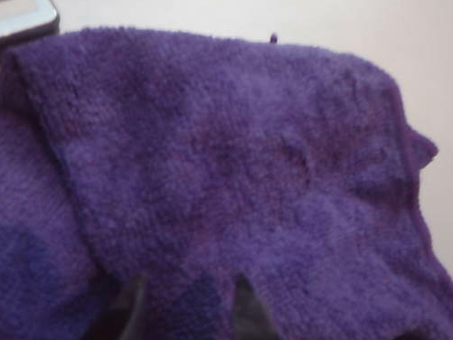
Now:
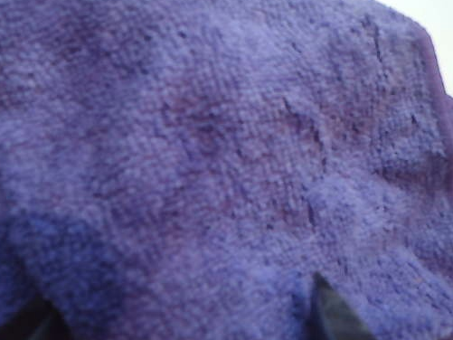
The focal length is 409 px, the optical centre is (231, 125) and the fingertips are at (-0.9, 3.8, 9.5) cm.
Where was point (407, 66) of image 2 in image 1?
[378, 109]
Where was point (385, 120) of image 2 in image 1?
[359, 151]
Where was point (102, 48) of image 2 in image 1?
[148, 95]
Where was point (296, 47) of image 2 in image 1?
[291, 95]
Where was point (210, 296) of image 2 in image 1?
[224, 275]
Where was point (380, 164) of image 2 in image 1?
[354, 184]
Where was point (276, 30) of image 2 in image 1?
[276, 81]
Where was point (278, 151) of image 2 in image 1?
[276, 173]
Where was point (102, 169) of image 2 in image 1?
[148, 183]
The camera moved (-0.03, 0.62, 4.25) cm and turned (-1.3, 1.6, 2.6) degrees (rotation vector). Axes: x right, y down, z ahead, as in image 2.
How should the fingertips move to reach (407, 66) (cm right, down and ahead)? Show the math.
Same point in image 1: (378, 109)
Lens distortion: small
Corrected for the turn = (378, 109) rotated by (1.3, -1.6, -2.6) degrees = (364, 94)
Disparity in x = 364 - 407 = -43 px
Pixels from centre = 364 - 231 = 133 px
Depth = (focal length · move right - pixels from centre · move ahead) / disparity = (409 · (-0.03) - 133 · 4.25) / (-43) = (-12.27 - 565.25) / (-43) = -577.52 / (-43) = 13.4 cm
Right of the camera = (x - centre x) · depth / focal length = (407 - 231) · 13.4 / 409 = 5.8 cm
Down from the camera = (y - centre y) · depth / focal length = (66 - 125) · 13.4 / 409 = -1.9 cm
From the fingertips = (right, down, depth) - fingertips = (5.8, -1.9, 13.4) - (-0.9, 3.8, 9.5) = (6.7, -5.7, 3.9) cm
Between the fingers? no
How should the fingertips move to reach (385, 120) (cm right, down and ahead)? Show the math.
Same point in image 1: (359, 151)
Lens distortion: small
Corrected for the turn = (359, 151) rotated by (1.3, -1.6, -2.6) degrees = (347, 136)
Disparity in x = 347 - 385 = -38 px
Pixels from centre = 347 - 231 = 116 px
Depth = (focal length · move right - pixels from centre · move ahead) / disparity = (409 · (-0.03) - 116 · 4.25) / (-38) = (-12.27 - 493) / (-38) = -505.27 / (-38) = 13.3 cm
Right of the camera = (x - centre x) · depth / focal length = (385 - 231) · 13.3 / 409 = 5.0 cm
Down from the camera = (y - centre y) · depth / focal length = (120 - 125) · 13.3 / 409 = -0.2 cm
From the fingertips = (right, down, depth) - fingertips = (5.0, -0.2, 13.3) - (-0.9, 3.8, 9.5) = (5.9, -4.0, 3.8) cm
Between the fingers? no
